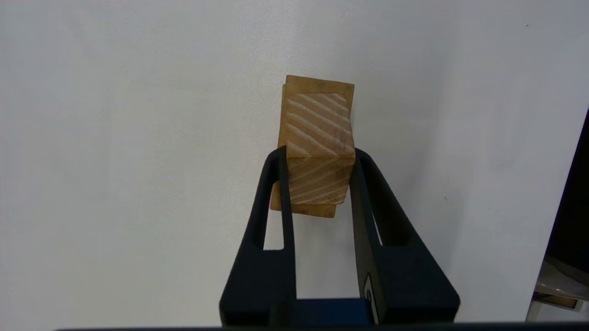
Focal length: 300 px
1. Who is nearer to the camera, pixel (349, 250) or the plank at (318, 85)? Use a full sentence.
Of the two, pixel (349, 250) and the plank at (318, 85), the one nearest the camera is the plank at (318, 85).
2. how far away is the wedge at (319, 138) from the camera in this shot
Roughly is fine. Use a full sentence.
From where the picture was taken, the wedge at (319, 138) is about 117 mm away.
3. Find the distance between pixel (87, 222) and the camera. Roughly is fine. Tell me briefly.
The picture puts pixel (87, 222) at a depth of 181 mm.
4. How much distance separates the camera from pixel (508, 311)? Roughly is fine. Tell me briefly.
Pixel (508, 311) lies at roughly 177 mm from the camera.
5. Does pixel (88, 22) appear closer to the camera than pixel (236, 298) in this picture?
No
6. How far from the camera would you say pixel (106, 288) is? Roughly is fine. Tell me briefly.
The depth at pixel (106, 288) is 187 mm.
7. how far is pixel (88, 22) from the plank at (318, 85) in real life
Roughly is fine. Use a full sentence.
A straight line from the plank at (318, 85) to pixel (88, 22) would be 136 mm long.
